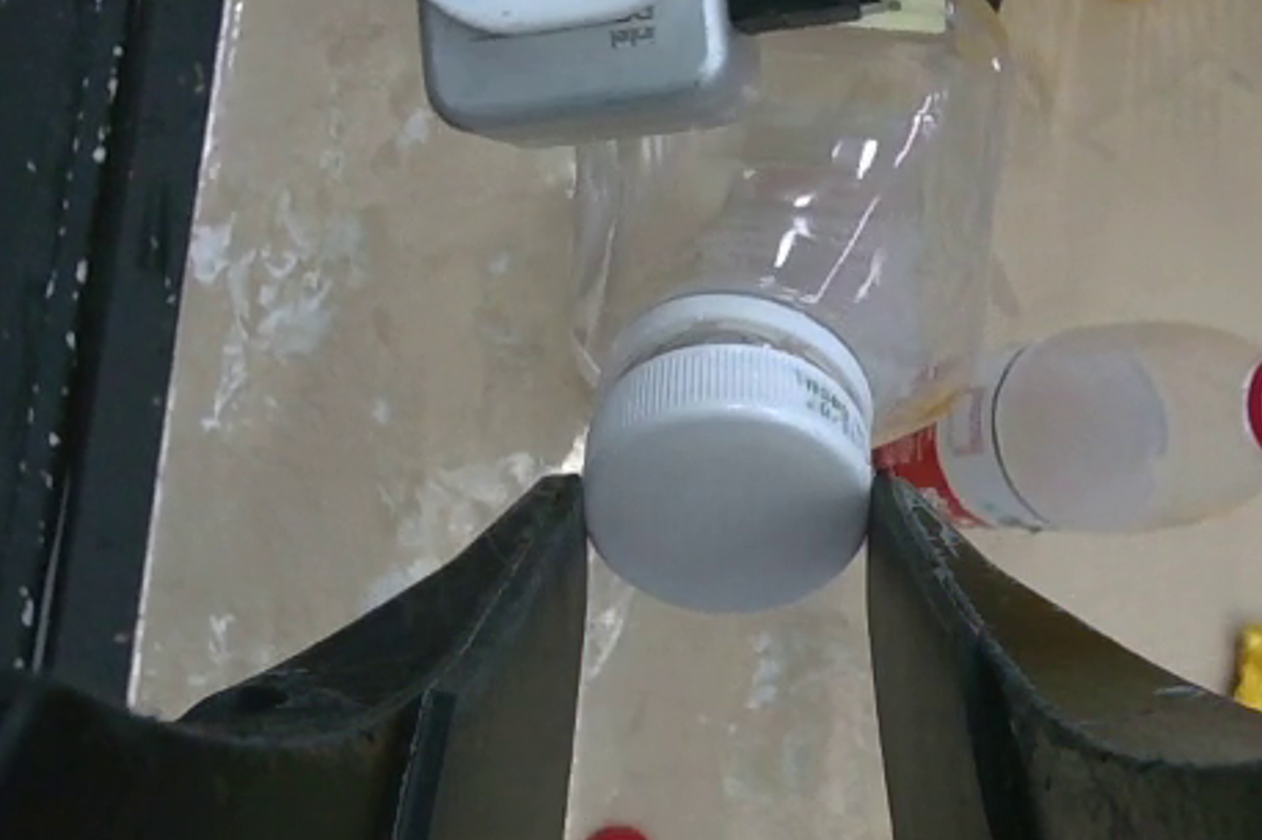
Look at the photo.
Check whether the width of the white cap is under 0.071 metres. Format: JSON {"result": true}
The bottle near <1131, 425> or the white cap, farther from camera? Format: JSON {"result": "bottle"}
